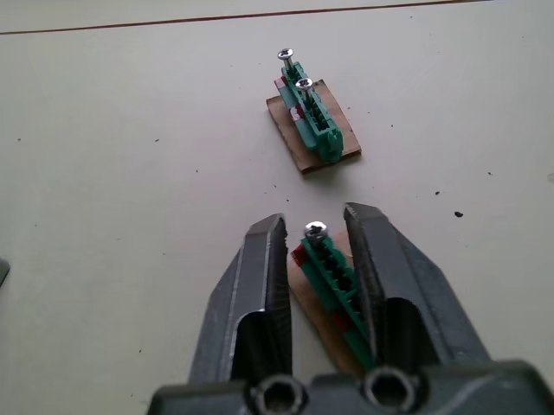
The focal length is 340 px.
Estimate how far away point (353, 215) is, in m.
0.095
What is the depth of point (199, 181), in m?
0.141
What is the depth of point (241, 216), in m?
0.131
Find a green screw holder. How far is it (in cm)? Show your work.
Pixel: (320, 133)
Edge pixels: (291, 116), (320, 99)
Size in the image = √((320 - 291)² + (116 - 99)²) = 34 px
Actual size ≈ 1.3 cm
Distance = focal length × actual size / size in the image = 340 × 1.3 / 34 = 13.0 cm
